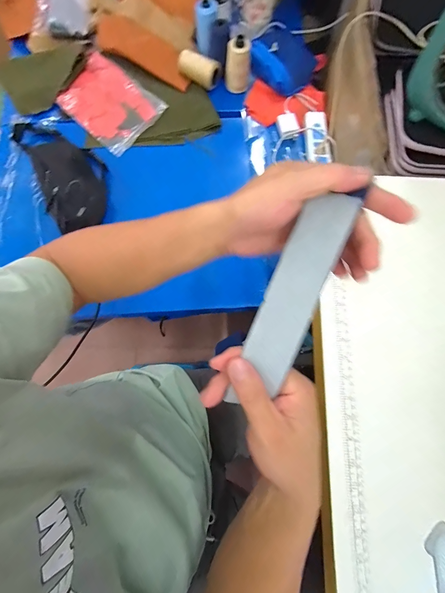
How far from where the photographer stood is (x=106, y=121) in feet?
2.389

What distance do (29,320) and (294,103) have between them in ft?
2.930

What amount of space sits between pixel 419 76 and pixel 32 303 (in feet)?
2.159

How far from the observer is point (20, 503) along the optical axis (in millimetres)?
175

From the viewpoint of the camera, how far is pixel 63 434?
0.223m

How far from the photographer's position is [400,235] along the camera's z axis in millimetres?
606

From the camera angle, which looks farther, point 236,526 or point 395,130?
point 395,130

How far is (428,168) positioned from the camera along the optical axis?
465 millimetres

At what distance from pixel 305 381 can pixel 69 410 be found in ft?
0.719

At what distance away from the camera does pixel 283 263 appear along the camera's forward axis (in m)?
0.213

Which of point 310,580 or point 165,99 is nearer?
point 310,580

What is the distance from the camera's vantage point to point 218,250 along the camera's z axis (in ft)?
0.831

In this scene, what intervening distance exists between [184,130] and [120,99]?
0.654 ft

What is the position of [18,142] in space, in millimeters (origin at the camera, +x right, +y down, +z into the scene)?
(-555, -419, 719)

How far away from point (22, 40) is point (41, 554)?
117.0cm

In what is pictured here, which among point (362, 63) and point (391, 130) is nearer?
point (391, 130)

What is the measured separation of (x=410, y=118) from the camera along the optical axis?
0.480m

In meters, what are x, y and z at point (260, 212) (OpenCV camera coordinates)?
(0.030, -0.067, 0.209)

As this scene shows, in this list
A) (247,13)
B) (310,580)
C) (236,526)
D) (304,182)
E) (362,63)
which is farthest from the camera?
(247,13)

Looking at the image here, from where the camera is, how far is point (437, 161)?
466 millimetres

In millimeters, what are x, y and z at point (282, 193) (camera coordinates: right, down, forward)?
(45, -78, 199)

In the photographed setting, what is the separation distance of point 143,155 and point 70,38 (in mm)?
441

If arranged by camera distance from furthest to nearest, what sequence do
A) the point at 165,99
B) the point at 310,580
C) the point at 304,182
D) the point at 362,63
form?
the point at 165,99
the point at 362,63
the point at 310,580
the point at 304,182
